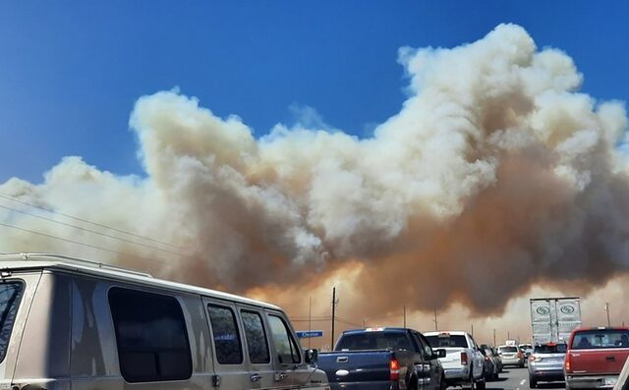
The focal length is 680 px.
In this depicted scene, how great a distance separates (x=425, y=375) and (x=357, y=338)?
1.34 m

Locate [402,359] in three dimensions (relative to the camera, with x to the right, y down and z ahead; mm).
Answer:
(1381, 2578, 10641)

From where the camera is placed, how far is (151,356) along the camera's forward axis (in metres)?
4.53

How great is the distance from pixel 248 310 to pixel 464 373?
11.5 meters

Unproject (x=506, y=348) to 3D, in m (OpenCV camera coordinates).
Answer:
(11.59, 9.25, 40.88)

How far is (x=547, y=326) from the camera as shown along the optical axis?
105 feet

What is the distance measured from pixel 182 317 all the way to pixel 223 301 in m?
0.78

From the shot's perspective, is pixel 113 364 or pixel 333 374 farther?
pixel 333 374

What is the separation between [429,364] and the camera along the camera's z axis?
12.4m

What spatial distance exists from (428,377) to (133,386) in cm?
871

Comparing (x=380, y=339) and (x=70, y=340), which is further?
(x=380, y=339)

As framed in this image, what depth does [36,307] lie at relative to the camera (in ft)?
12.6

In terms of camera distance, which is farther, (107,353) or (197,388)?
(197,388)

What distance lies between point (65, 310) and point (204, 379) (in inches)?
57.9

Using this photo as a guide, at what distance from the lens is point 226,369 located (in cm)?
544

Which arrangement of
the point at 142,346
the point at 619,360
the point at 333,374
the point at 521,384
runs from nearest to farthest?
1. the point at 142,346
2. the point at 333,374
3. the point at 619,360
4. the point at 521,384

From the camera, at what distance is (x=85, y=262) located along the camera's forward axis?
15.2ft

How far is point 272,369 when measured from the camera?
6.33 m

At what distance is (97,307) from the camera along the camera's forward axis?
4148 mm

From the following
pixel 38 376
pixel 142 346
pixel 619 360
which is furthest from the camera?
pixel 619 360

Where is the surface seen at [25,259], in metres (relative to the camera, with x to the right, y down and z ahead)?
(-1.82, 0.41, 4.27)

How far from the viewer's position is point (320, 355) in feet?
36.0

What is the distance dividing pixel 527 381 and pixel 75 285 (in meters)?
22.4
